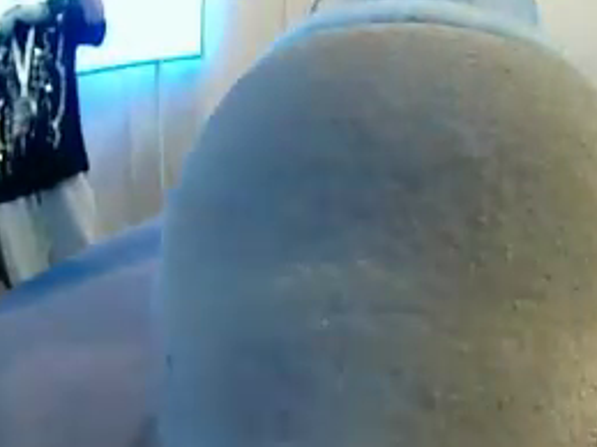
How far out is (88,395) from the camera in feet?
0.696

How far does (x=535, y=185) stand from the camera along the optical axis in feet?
0.182

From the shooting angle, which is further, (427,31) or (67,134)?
(67,134)

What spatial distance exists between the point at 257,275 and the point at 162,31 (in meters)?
2.160

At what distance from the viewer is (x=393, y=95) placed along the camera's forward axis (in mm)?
59

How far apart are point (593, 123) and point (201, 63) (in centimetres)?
213.3

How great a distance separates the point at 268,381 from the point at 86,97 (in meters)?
2.307

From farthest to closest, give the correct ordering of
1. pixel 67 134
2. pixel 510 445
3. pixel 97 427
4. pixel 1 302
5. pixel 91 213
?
1. pixel 91 213
2. pixel 67 134
3. pixel 1 302
4. pixel 97 427
5. pixel 510 445

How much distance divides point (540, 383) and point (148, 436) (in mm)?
169

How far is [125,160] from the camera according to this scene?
2136 millimetres

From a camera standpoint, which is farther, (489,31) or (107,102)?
(107,102)

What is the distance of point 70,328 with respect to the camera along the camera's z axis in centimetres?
29.4

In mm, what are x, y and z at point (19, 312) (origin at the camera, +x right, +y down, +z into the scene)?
(-223, 60, 332)

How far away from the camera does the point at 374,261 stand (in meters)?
0.058

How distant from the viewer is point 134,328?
0.948 ft

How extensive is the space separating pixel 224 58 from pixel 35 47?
34.32 inches

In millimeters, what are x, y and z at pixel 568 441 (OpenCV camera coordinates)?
(33, 27, 49)

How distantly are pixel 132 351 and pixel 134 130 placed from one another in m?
2.021

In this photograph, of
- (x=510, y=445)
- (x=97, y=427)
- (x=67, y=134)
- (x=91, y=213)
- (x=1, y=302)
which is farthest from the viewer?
(x=91, y=213)

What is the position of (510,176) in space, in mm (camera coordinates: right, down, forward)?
(26, -6, 56)

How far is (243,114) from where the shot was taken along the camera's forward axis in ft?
0.227

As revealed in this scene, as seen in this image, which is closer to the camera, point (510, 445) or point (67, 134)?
point (510, 445)

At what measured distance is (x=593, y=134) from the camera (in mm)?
58
